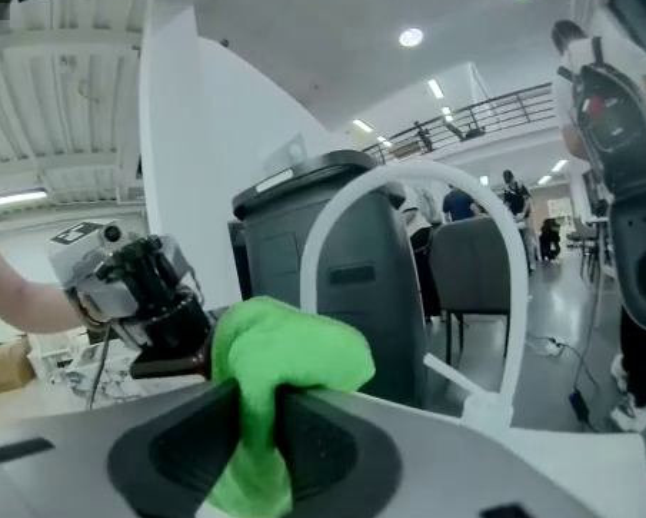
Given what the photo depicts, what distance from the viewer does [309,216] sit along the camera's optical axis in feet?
2.054

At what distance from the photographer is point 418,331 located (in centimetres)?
62.8

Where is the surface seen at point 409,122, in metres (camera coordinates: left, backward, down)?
(-2.205, -4.877, -3.240)

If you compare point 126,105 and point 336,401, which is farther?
point 126,105

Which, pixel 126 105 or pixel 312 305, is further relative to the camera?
pixel 126 105

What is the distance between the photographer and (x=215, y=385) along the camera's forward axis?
0.081m

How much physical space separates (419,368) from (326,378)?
2.148 feet

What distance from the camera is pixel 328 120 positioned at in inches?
209.26

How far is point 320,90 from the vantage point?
4.435 metres

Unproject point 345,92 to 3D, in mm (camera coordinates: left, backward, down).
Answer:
(-709, -4553, -3867)

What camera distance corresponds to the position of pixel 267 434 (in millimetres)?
86

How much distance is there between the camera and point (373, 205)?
589 millimetres

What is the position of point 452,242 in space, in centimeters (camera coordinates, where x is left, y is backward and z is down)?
(-57.6, -94.6, -7.7)

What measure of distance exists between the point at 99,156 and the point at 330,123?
5.303m

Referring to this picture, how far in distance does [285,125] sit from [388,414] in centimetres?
293.5

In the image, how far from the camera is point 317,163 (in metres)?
0.543

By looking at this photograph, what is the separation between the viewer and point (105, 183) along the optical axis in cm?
198.7

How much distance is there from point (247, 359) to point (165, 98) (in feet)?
3.103

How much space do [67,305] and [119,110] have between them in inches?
92.32

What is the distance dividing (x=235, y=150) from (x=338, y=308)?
1.844m

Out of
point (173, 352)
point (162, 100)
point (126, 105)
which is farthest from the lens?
point (126, 105)

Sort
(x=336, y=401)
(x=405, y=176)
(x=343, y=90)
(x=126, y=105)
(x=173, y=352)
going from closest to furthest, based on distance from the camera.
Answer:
(x=336, y=401), (x=173, y=352), (x=405, y=176), (x=126, y=105), (x=343, y=90)

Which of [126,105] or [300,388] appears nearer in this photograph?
[300,388]
